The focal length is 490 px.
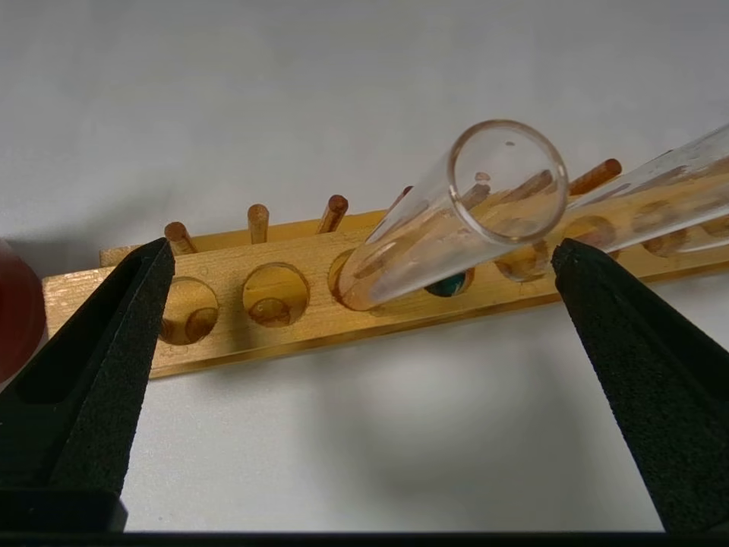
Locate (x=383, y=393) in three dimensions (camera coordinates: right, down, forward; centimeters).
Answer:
(0.9, 6.0, 24.8)

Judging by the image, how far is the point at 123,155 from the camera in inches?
9.74

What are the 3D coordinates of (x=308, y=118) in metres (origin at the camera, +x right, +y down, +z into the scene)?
(-0.032, -0.087, 0.272)

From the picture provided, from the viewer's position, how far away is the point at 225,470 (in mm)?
225

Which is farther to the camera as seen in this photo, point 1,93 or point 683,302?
point 683,302

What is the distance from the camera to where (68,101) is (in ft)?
0.813

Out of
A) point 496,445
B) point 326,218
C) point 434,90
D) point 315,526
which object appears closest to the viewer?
point 326,218

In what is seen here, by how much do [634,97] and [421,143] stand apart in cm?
14.5

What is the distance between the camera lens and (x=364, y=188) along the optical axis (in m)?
0.269

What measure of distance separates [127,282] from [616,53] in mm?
340

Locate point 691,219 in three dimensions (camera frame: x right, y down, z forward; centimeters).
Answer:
(8.2, -1.4, 13.0)

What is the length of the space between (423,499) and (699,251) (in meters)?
0.160

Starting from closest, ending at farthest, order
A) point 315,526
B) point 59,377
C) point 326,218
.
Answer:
point 59,377, point 326,218, point 315,526

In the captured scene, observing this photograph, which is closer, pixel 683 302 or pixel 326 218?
pixel 326 218

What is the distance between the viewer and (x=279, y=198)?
25.9 cm

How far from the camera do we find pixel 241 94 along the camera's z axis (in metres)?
0.268

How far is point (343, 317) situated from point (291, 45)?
0.192 metres

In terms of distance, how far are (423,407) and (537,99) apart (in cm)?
19.5

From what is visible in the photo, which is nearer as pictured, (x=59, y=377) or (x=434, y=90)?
(x=59, y=377)

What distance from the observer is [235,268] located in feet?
0.516

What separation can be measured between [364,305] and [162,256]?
0.218ft

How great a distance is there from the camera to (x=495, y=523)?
245 mm

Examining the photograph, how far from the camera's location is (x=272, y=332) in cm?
15.6
